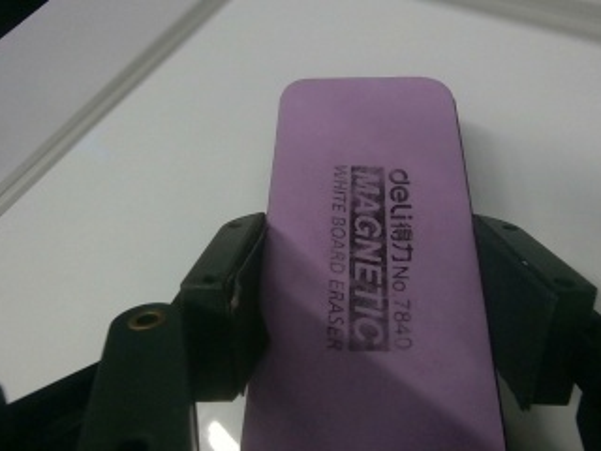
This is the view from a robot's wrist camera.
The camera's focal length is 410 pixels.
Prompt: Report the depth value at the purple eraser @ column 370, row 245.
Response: 8.3 cm.

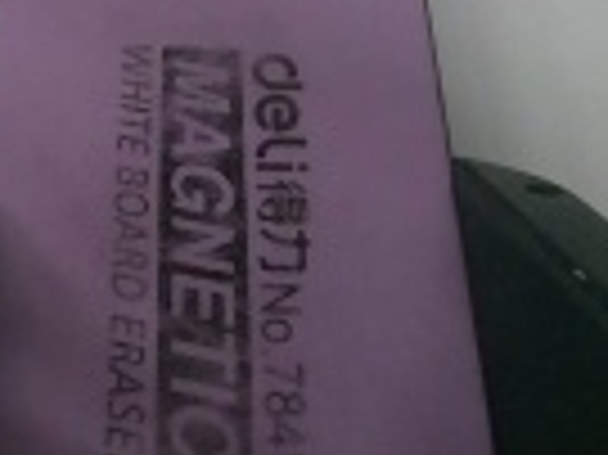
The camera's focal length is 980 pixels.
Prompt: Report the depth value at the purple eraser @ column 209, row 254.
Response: 8.4 cm.

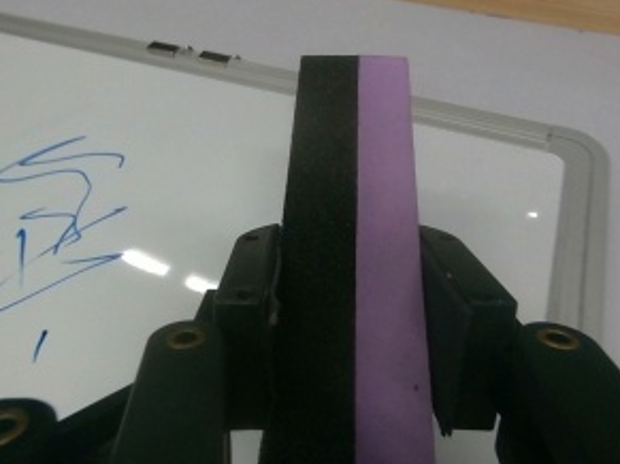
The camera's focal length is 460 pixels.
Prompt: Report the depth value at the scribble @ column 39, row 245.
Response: 19.1 cm.

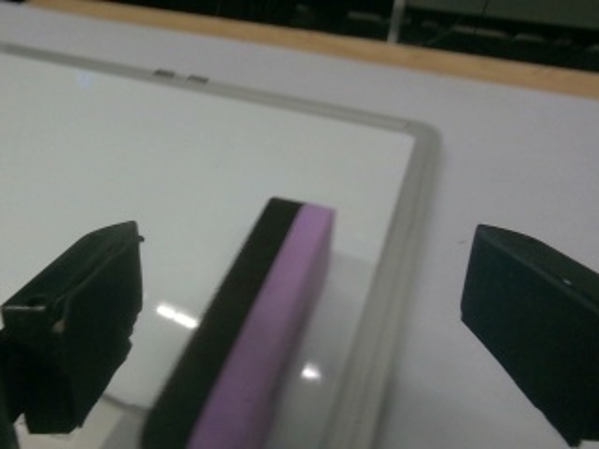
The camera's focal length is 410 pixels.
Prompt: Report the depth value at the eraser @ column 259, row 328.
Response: 13.2 cm.

